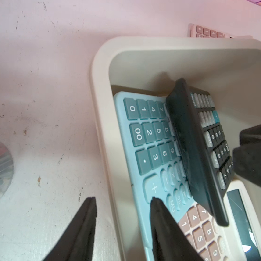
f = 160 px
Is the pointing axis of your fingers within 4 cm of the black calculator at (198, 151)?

no

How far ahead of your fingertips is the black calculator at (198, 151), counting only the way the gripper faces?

That'd be 2.0 in.

